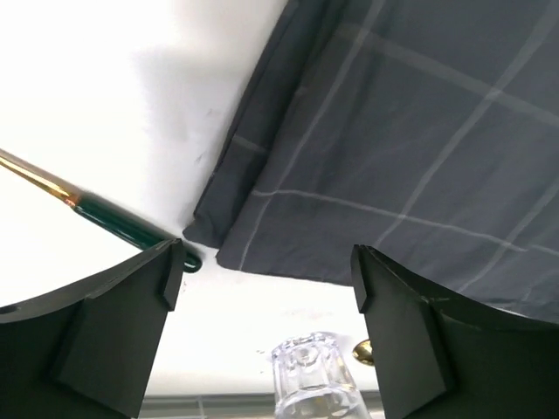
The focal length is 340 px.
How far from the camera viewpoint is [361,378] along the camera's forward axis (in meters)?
0.402

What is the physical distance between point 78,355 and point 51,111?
12.1cm

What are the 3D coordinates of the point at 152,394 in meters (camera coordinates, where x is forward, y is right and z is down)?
(0.335, -0.125, 0.180)

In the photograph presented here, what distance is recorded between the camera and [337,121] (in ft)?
0.587

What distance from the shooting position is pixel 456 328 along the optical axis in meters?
0.066

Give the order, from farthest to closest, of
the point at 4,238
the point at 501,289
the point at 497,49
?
the point at 501,289 → the point at 4,238 → the point at 497,49

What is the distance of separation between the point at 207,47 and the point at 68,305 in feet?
0.385

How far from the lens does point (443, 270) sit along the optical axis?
27.7 cm

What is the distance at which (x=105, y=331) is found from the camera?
92mm

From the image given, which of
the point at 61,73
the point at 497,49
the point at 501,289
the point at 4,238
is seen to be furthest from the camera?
the point at 501,289

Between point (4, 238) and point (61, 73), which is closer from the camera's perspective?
point (61, 73)

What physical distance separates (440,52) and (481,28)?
2.1 cm

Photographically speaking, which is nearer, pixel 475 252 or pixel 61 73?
pixel 61 73

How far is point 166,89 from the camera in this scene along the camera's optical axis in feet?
0.512

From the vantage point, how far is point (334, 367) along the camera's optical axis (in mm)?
296

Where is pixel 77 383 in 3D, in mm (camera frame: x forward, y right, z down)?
(80, -48, 40)

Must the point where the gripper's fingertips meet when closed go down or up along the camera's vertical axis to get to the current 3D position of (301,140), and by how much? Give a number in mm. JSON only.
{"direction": "up", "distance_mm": 54}

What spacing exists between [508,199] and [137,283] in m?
0.244

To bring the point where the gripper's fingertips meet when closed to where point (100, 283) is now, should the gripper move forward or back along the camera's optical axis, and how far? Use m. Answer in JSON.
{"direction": "back", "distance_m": 0.052}

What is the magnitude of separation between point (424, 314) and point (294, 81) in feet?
0.402

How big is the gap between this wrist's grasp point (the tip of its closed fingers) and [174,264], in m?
0.041

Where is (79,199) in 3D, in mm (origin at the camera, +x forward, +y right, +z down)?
(180, -105, -7)

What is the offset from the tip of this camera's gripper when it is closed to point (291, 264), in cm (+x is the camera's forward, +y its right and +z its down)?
(8.5, 1.4, 1.8)

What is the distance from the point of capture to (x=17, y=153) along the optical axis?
16.1 centimetres

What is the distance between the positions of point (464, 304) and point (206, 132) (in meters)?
0.137

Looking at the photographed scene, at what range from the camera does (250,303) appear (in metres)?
0.268

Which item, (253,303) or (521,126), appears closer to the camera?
(521,126)
